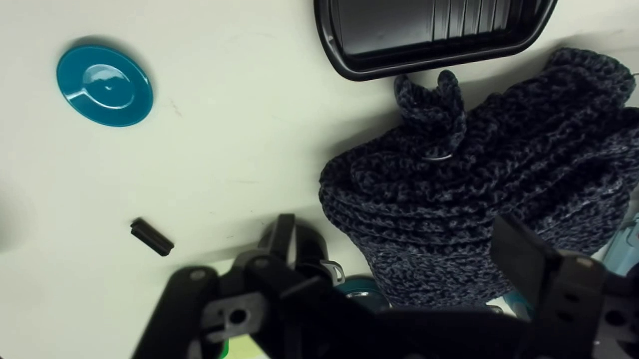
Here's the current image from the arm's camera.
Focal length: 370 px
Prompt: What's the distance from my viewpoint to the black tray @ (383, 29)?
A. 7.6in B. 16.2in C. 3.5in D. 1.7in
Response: B.

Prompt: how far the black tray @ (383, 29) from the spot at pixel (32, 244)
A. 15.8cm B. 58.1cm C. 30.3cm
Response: B.

